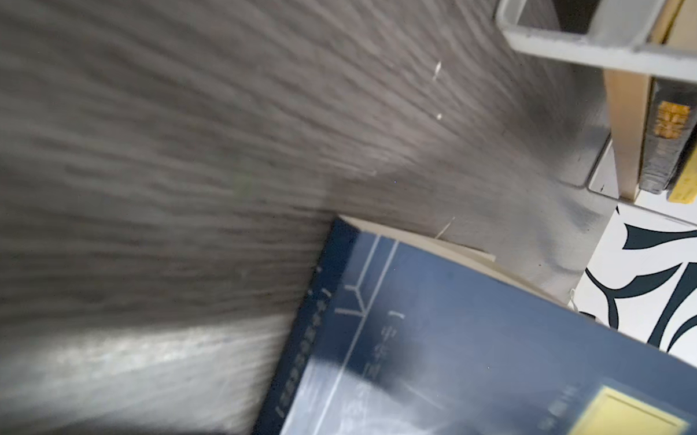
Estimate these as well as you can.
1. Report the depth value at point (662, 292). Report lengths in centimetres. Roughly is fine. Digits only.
68
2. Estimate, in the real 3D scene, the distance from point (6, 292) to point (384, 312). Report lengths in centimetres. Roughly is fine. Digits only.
6
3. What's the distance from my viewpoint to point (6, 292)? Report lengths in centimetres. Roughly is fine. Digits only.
4
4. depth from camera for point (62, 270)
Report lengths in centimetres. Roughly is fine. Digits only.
5
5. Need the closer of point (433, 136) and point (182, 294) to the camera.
point (182, 294)
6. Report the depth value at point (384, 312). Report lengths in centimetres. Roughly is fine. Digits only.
8
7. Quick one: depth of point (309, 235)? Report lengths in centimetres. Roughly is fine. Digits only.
8
